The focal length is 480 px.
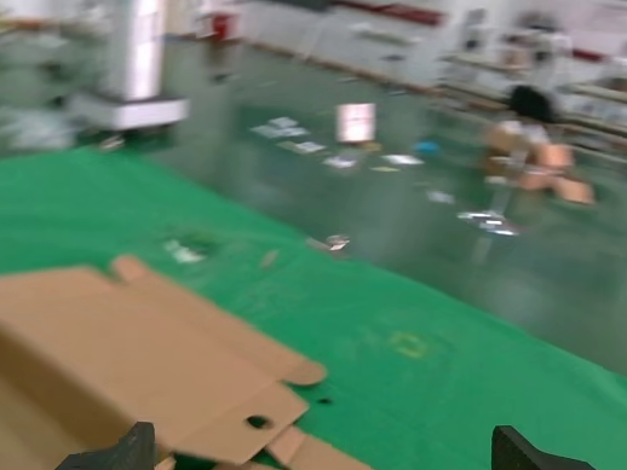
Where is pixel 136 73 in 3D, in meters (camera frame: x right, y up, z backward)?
(-1.130, 1.035, -2.966)

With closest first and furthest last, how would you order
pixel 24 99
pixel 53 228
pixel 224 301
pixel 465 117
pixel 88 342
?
pixel 88 342, pixel 224 301, pixel 53 228, pixel 24 99, pixel 465 117

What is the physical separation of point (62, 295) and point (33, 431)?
0.511 feet

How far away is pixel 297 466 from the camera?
0.41m

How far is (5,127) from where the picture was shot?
2985 mm

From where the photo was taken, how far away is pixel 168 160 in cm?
298.5

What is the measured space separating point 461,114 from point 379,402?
16.628ft

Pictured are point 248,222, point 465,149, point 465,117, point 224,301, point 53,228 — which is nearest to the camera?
point 224,301

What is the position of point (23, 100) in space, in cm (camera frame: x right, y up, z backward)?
(-221.5, 102.8, -350.8)

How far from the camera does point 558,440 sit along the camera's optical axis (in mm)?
506

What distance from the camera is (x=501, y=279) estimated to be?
2.50 meters

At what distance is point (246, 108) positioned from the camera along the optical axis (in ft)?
14.29

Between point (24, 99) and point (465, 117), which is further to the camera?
point (465, 117)

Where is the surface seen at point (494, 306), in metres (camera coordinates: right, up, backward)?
(0.844, -0.334, -2.244)

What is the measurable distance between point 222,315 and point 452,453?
290 mm

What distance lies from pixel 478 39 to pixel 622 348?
3.69 meters

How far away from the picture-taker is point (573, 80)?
15.175 feet

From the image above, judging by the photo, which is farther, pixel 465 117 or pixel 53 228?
pixel 465 117

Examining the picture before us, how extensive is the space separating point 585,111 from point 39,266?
5.15 m

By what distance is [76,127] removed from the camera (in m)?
3.27

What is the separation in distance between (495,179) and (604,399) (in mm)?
3502

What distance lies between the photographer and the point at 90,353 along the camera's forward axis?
414 mm

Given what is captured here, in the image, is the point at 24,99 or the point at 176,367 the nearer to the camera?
the point at 176,367
